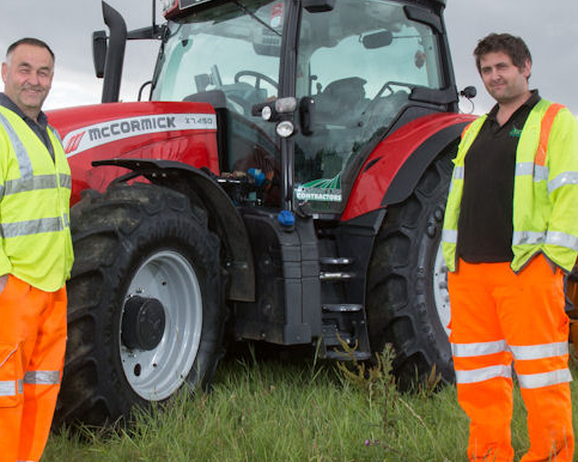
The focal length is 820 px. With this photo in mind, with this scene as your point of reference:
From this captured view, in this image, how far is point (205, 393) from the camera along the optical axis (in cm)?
417

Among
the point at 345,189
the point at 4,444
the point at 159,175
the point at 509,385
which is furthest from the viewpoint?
the point at 345,189

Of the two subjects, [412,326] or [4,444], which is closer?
[4,444]

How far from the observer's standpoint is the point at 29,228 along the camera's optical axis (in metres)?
2.92

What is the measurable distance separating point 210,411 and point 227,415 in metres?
0.09

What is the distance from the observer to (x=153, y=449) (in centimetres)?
346

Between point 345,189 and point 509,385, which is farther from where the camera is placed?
point 345,189

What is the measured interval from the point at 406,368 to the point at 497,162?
6.00 feet

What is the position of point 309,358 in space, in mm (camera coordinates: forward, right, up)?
(5155, 124, -794)

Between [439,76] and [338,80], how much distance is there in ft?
3.85

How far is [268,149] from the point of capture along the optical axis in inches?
190

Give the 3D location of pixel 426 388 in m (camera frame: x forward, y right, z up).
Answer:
(4.53, 0.74, -0.85)

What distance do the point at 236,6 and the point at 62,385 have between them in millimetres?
2610

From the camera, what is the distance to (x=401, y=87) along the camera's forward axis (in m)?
5.44

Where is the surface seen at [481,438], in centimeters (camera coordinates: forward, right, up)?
(349, 79, -86)

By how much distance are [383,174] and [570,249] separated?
1.88 m

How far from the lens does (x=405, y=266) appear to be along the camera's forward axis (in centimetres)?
486

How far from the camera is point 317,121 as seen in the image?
193 inches

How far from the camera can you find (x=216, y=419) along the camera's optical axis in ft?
12.2

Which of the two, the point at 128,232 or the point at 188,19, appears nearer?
the point at 128,232

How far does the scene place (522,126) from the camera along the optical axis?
3.42 metres

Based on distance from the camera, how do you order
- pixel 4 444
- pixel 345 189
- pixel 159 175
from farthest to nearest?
1. pixel 345 189
2. pixel 159 175
3. pixel 4 444

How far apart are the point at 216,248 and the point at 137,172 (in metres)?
0.57
